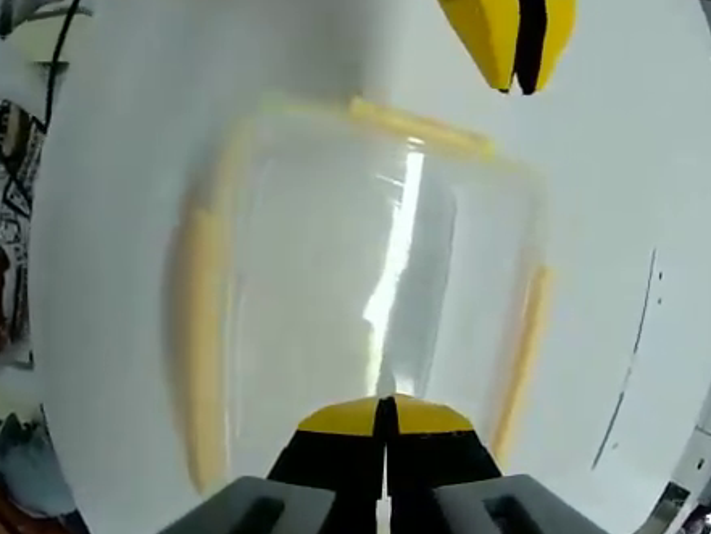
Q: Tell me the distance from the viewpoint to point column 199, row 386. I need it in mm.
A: 173 mm.
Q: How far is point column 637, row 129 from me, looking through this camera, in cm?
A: 24.8 cm.
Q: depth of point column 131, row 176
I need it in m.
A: 0.151 m.
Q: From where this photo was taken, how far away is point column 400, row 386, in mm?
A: 205 mm.
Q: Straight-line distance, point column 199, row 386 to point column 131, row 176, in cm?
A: 12.2 cm.
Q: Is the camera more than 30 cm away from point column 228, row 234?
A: No.
